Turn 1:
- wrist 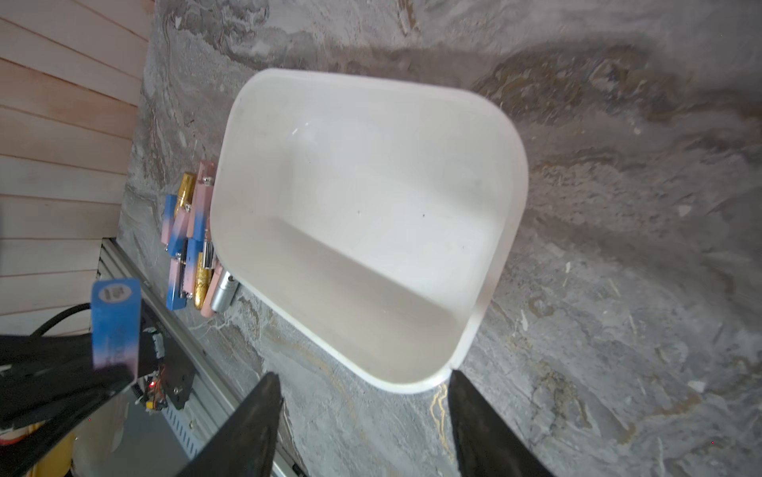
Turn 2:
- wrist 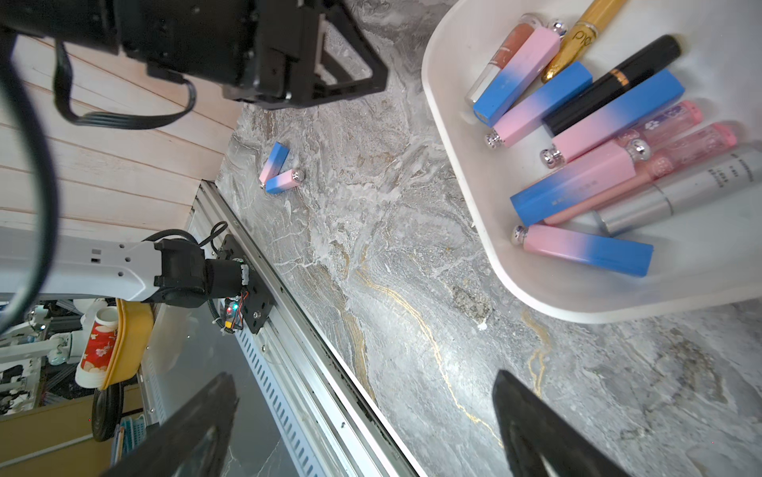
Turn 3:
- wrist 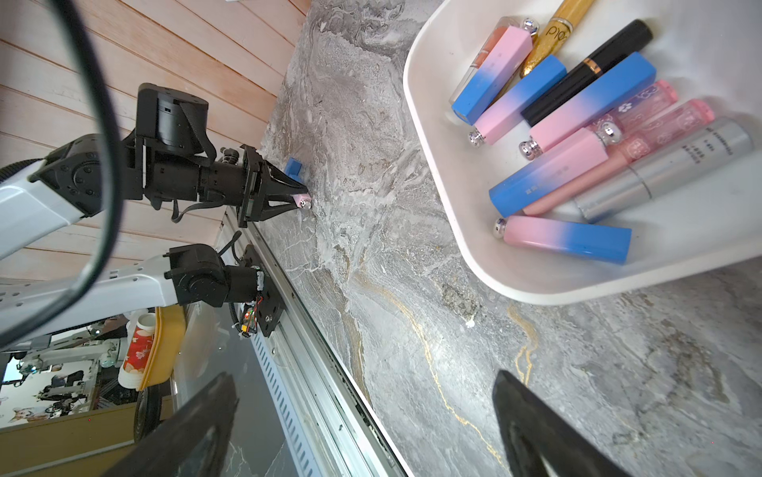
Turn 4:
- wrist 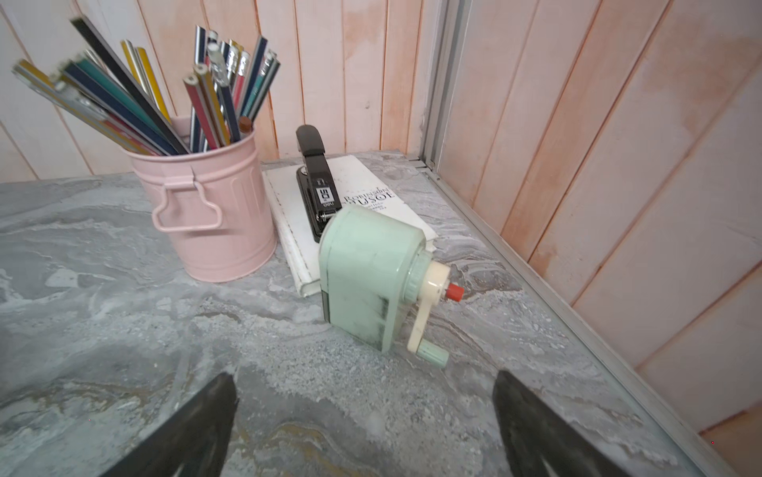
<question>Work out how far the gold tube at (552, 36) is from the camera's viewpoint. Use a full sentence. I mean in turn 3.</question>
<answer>The camera is separated from the gold tube at (552, 36) by 0.215m.</answer>
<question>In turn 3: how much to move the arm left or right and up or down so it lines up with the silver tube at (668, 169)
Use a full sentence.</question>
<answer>In the wrist camera view, aligning the jaws with the silver tube at (668, 169) takes a move of 0.174m to the right and 0.051m up.</answer>
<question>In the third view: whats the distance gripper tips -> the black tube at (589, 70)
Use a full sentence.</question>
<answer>Measured at the fingertips, my distance to the black tube at (589, 70) is 0.246m.</answer>
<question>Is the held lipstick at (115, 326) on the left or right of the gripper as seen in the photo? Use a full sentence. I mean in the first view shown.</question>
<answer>The held lipstick at (115, 326) is positioned to the gripper's left.</answer>
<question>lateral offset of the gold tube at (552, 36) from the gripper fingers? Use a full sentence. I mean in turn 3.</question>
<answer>The sideways correction needed to align the end effector with the gold tube at (552, 36) is 0.147m to the right.</answer>
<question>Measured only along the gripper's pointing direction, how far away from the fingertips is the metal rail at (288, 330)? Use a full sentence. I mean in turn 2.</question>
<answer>The approach-axis offset between the TCP and the metal rail at (288, 330) is 0.238m.</answer>
